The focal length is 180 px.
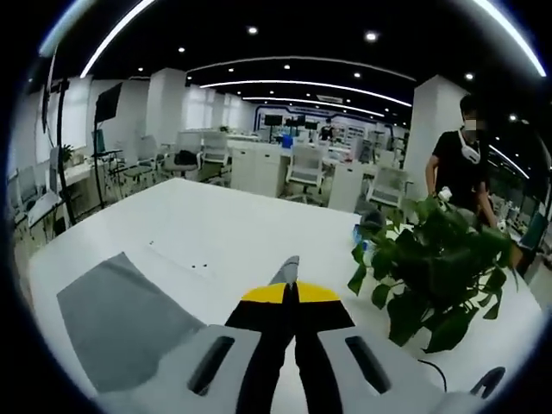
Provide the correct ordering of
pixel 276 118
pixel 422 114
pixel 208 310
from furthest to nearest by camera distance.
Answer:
pixel 276 118 > pixel 422 114 > pixel 208 310

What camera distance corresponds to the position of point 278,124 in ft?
17.21

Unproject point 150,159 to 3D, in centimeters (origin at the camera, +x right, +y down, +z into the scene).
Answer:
(-247.7, -78.9, 261.9)

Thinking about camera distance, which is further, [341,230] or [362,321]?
[341,230]

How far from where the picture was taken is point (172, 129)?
3731mm

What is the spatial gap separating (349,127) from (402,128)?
1.91m

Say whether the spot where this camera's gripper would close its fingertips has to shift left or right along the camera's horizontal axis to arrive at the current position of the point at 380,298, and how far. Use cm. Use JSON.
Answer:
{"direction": "right", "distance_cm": 16.9}

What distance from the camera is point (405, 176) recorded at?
216.9cm

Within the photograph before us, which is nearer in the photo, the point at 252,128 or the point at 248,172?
the point at 248,172

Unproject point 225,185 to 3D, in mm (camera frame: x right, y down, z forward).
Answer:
(-1097, -313, 3228)

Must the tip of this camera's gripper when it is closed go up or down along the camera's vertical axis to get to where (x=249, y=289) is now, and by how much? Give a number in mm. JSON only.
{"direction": "down", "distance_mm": 159}

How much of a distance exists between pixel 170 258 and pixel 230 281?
0.21 m

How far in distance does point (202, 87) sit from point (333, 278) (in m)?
6.55

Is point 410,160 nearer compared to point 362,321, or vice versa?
point 362,321

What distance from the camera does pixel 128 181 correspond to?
2761 mm

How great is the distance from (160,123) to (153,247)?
4.35 m

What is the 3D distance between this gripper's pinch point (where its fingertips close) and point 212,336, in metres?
0.09

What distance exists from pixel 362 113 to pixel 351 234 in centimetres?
568.9

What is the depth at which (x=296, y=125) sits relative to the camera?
5157 mm

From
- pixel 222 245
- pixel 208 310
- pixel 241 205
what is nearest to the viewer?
pixel 208 310

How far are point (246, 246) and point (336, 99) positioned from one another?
225.87 inches

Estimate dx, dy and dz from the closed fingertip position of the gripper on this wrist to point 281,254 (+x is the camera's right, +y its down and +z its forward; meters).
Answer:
(-0.023, 0.105, 0.429)

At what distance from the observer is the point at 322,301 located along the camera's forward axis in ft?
0.27

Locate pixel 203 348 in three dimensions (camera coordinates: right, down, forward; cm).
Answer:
(-2.9, 5.1, 4.4)

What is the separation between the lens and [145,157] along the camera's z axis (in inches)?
105.68

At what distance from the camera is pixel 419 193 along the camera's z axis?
208.8 centimetres

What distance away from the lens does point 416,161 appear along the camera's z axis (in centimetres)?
263.3
